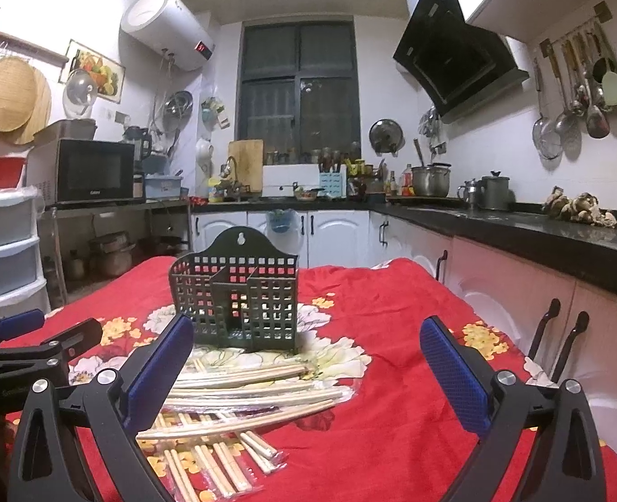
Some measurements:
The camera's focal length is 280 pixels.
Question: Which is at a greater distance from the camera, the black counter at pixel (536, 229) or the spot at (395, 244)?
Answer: spot at (395, 244)

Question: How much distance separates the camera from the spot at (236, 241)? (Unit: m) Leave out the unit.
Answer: 0.408

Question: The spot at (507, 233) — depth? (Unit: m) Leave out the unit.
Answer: 0.340

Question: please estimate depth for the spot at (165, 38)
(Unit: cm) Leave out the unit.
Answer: 131.1

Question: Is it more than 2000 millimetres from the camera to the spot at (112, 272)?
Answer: Nope

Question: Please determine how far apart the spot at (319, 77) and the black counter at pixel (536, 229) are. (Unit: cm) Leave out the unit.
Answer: 259.2

